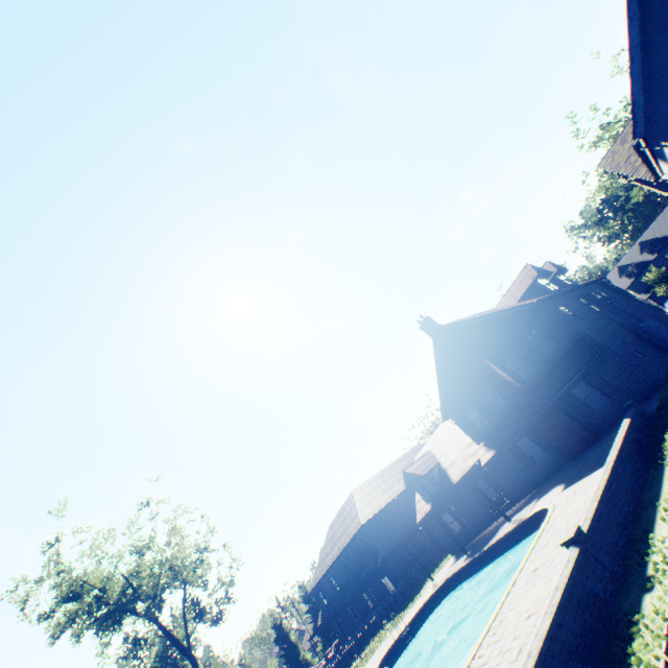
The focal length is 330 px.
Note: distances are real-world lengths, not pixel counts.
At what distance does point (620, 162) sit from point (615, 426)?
18101 millimetres

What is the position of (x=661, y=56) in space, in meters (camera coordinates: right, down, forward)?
(11.80, -10.00, 12.05)

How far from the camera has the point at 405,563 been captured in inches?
1313

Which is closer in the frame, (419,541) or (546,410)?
(546,410)

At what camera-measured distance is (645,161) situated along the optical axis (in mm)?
14812

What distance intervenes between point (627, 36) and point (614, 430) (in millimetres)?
16758

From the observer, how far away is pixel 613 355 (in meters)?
17.4

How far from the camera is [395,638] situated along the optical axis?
19500 mm

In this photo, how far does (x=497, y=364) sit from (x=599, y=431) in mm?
6222

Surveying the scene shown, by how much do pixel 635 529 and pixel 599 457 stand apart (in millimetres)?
8710

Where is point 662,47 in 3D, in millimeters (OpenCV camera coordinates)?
(11778, -10280, 11984)

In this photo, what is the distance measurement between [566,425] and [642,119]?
48.6ft

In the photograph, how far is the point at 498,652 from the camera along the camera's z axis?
8.30 metres

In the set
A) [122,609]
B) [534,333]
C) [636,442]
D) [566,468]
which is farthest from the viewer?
[122,609]

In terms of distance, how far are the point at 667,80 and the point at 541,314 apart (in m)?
10.9

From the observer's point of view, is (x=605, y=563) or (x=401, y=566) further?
(x=401, y=566)

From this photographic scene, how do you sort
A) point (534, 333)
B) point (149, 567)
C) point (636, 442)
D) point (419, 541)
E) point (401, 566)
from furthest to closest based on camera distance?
1. point (419, 541)
2. point (401, 566)
3. point (149, 567)
4. point (534, 333)
5. point (636, 442)

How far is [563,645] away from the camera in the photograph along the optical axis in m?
5.47

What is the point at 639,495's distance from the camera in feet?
29.7

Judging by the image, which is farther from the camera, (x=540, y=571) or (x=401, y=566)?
(x=401, y=566)

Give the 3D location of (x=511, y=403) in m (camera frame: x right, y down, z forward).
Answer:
(11.50, 4.48, 21.58)

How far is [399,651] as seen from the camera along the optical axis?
19.0m

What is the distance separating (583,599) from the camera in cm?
621
